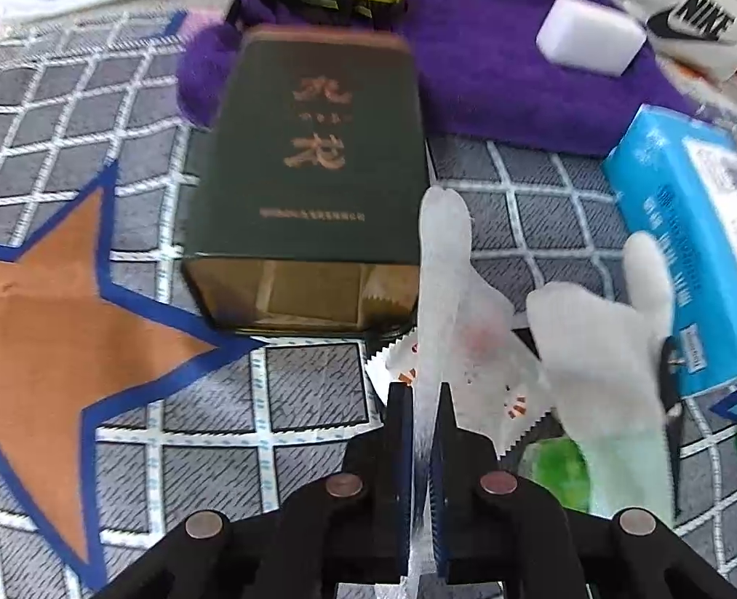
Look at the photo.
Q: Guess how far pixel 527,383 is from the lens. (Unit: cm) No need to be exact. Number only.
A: 17
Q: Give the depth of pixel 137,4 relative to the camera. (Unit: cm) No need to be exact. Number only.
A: 26
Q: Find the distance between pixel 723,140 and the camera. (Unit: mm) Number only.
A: 205
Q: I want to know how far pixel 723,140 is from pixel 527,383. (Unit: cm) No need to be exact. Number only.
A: 21
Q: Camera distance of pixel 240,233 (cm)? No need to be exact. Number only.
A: 12
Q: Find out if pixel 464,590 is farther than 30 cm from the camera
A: No.
